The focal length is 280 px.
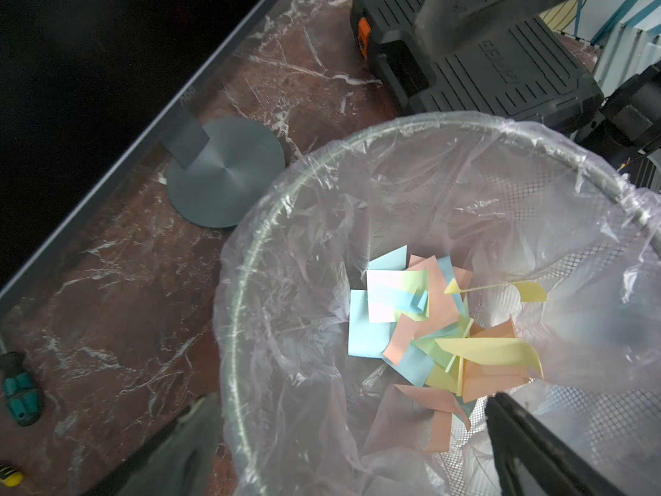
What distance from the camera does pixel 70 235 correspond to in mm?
279

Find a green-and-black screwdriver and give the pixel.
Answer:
[20, 388]

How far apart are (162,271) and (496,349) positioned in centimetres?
45.9

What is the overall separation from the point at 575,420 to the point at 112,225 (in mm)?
620

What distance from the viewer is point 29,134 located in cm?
22.4

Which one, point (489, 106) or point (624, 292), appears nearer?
point (624, 292)

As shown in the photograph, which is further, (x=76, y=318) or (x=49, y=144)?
(x=76, y=318)

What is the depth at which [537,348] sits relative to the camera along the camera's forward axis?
0.201 meters

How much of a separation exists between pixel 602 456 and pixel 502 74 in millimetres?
457

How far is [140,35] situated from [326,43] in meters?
0.407

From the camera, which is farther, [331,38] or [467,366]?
[331,38]

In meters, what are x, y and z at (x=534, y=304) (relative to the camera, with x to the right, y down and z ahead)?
(0.158, 0.041, 0.202)

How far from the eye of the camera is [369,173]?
7.04 inches

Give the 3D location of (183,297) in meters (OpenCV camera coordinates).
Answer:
(-0.218, 0.069, 0.437)

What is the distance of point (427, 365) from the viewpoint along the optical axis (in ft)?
0.929

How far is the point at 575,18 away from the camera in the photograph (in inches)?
20.95

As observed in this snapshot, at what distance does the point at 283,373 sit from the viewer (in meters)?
0.168

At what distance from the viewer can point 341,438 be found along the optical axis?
0.581 feet
